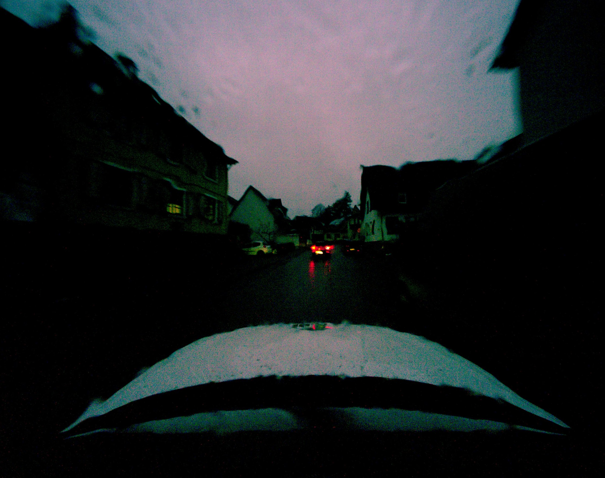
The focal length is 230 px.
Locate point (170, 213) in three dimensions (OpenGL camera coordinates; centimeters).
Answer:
(-706, 124, -1172)

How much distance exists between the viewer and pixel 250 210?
113ft

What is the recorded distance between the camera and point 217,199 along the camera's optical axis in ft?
51.9

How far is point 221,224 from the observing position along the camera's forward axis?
16.2 metres

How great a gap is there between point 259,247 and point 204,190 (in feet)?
26.0

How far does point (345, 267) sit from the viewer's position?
1247cm

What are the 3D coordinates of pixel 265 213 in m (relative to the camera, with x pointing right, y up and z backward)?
(-6.25, 3.60, -34.21)

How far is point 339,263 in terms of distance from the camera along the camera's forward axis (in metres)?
14.8

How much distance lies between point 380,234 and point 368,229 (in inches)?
246

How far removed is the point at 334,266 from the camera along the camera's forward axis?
12957 mm

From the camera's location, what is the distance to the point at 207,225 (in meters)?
14.7

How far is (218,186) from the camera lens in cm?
1610

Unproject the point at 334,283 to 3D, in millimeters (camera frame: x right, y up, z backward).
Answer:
(952, -1592, -7890)

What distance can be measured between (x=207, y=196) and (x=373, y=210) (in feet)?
57.4

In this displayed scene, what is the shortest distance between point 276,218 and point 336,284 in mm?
27309

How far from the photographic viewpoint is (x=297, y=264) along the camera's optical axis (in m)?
13.7

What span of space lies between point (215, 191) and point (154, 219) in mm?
5521

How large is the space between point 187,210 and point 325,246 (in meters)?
10.5
